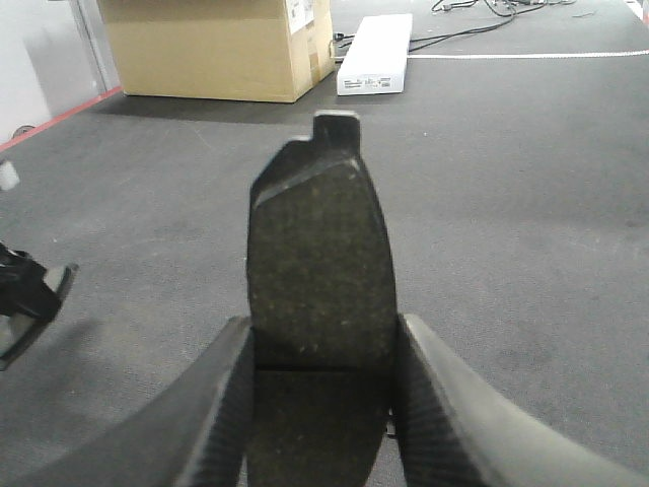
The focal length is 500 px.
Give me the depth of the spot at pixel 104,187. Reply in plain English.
The z-distance from the camera to the spot at pixel 104,187 is 0.813 metres.
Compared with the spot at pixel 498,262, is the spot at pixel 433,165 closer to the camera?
No.
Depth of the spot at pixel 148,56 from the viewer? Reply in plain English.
The photo places the spot at pixel 148,56 at a depth of 1.139 metres.
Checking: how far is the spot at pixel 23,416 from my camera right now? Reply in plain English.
The depth at the spot at pixel 23,416 is 0.438 metres.
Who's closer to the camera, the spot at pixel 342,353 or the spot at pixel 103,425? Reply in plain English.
Looking at the spot at pixel 342,353 and the spot at pixel 103,425, what sits nearer the lens is the spot at pixel 342,353.
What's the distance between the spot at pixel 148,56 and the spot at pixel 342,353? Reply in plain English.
Measured in 3D, the distance from the spot at pixel 148,56 to the spot at pixel 342,353 is 1.173 metres.
